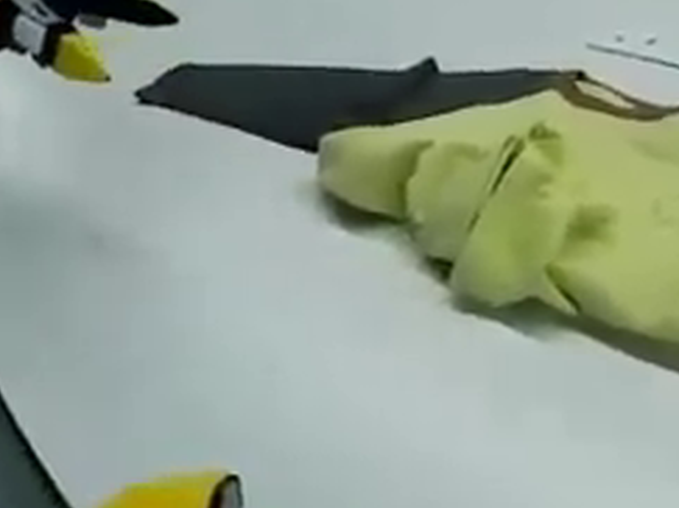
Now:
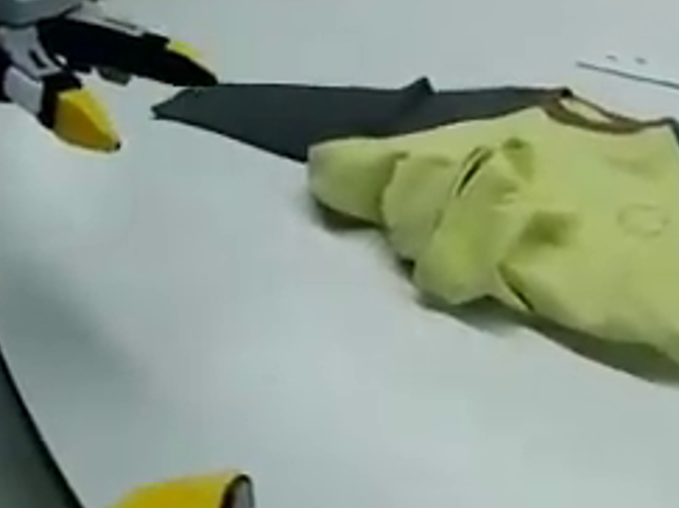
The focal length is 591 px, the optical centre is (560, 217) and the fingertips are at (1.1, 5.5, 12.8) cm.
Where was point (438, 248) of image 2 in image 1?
[476, 247]
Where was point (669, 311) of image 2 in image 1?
out of view
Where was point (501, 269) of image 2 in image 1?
[548, 269]
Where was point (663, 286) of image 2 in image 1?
out of view
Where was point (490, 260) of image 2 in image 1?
[536, 260]
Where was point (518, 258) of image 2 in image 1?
[565, 256]
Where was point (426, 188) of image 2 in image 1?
[455, 181]
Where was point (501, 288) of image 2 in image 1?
[548, 290]
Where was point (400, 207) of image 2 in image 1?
[428, 202]
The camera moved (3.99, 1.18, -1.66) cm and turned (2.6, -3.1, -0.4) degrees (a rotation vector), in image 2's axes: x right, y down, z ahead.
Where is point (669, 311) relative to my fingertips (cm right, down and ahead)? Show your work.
In image 1: out of view, so can't triangulate
Estimated depth: about 28.7 cm
Right of the camera: about 5.4 cm
Down from the camera: about 4.7 cm
From the fingertips = (right, down, depth) - fingertips = (5.4, 4.7, 28.7) - (1.1, 5.5, 12.8) = (4.3, -0.8, 15.9) cm
Between the fingers? no
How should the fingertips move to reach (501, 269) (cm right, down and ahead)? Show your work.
In image 1: (548, 269)
Lens distortion: small
With the camera's turn undone = (548, 269) rotated by (-2.6, 3.1, 0.4) degrees = (580, 296)
Shift in x = 580 - 501 = 79 px
Pixels from centre = 580 - 560 = 20 px
Depth = (focal length * move right - pixels from centre * move ahead) / shift = (591 * 3.99 - 20 * (-1.66)) / 79 = (2358.09 - (-33.2)) / 79 = 2391.29 / 79 = 30.3 cm
Right of the camera = (x - centre x) * depth / focal length = (501 - 560) * 30.3 / 591 = -3.0 cm
Down from the camera = (y - centre y) * depth / focal length = (269 - 217) * 30.3 / 591 = 2.7 cm
From the fingertips = (right, down, depth) - fingertips = (-3.0, 2.7, 30.3) - (1.1, 5.5, 12.8) = (-4.1, -2.8, 17.5) cm
Between the fingers? no
